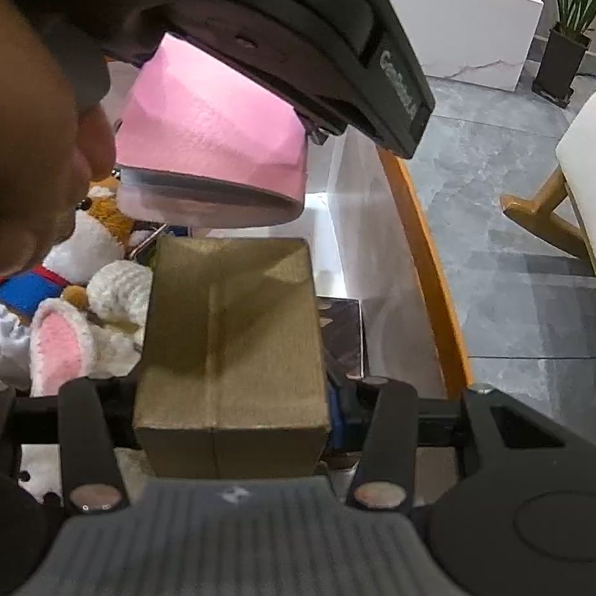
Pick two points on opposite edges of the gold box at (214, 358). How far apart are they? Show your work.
Physical size ≈ 3.8 cm
Opposite edges: (141, 359), (323, 358)
Size in the image = √((323 - 141)² + (359 - 358)²) = 182 px
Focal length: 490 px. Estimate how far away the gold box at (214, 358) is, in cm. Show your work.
Depth = focal length × physical size / size in the image = 490 × 3.8 / 182 = 10.2 cm
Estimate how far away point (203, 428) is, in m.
0.087
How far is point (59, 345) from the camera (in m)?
0.171
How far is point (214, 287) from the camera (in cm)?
11.0
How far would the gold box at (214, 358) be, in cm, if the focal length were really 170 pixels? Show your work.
Depth = focal length × physical size / size in the image = 170 × 3.8 / 182 = 3.5 cm
